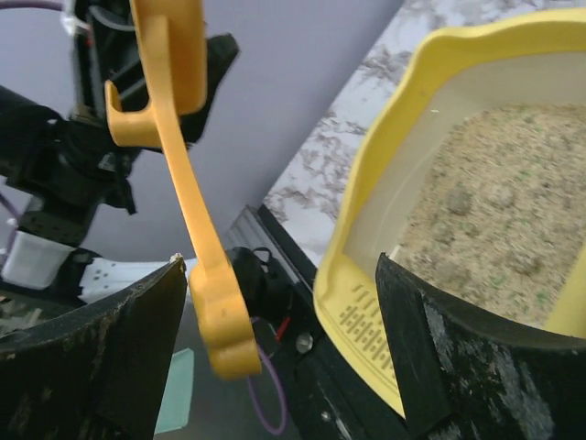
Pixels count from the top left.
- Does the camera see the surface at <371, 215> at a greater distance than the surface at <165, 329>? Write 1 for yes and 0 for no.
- 1
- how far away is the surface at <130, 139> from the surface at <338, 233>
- 28.6 centimeters
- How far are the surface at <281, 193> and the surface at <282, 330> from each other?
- 28.3 centimeters
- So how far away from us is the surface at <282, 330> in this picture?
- 55.3 centimeters
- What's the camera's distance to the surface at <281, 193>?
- 72.7 centimeters
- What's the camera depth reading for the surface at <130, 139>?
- 16.0 centimeters
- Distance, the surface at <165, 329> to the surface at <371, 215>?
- 35.5 centimeters
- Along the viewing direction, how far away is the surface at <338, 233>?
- 41.3 centimeters
